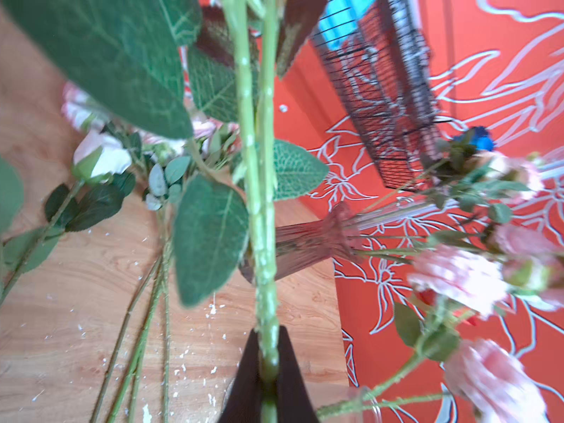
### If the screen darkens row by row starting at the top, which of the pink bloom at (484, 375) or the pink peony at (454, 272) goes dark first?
The pink peony

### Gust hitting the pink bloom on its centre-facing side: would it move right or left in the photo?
Right

